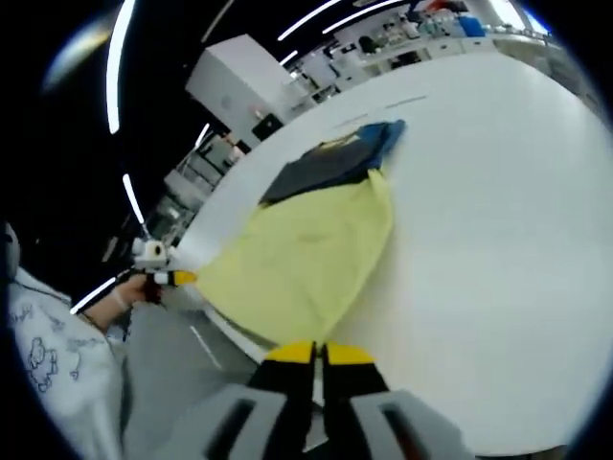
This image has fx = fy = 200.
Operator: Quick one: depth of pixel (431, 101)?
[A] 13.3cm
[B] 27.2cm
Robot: [B]
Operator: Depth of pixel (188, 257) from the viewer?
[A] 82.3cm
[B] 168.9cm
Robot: [A]
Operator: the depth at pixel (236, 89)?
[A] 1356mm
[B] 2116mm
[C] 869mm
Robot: [B]
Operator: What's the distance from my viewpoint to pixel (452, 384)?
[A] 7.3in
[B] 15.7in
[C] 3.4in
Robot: [C]
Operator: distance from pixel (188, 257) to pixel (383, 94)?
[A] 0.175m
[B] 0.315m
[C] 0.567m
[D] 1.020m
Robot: [D]
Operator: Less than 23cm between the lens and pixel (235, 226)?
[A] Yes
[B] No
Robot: [B]
